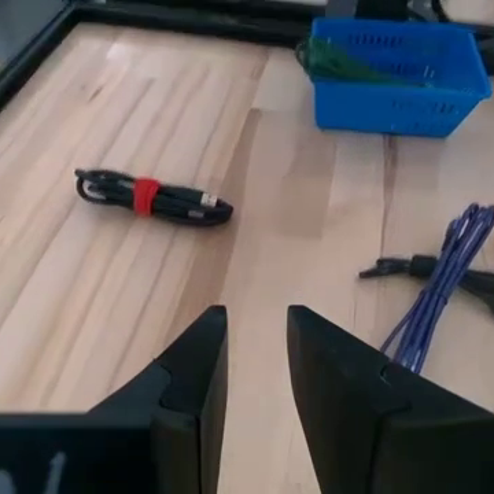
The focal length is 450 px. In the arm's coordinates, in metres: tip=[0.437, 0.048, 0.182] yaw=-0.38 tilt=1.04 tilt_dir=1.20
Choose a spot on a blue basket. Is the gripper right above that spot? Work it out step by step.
Blue basket: at (424, 52)
Where the gripper would land: (242, 490)
Gap right in the image ≈ 0.196 m
Gap up in the image ≈ 0.385 m
Image right, in the arm's axes = (cos(yaw), sin(yaw)) = (cos(-0.38), sin(-0.38)) = (0.929, -0.371)
Image up, in the arm's axes = (-sin(yaw), cos(yaw)) = (0.371, 0.929)
Move = gap right · image right + gap up · image up = 0.196 · (0.929, -0.371) + 0.385 · (0.371, 0.929) = (0.325, 0.285) m
Target = tip + move = (0.437, 0.048) + (0.325, 0.285) = (0.762, 0.333) m
Distance to move = √(0.325² + 0.285²) = 0.432 m
Lined up (within 0.02 m)? 0.432 ≥ 0.02, so no
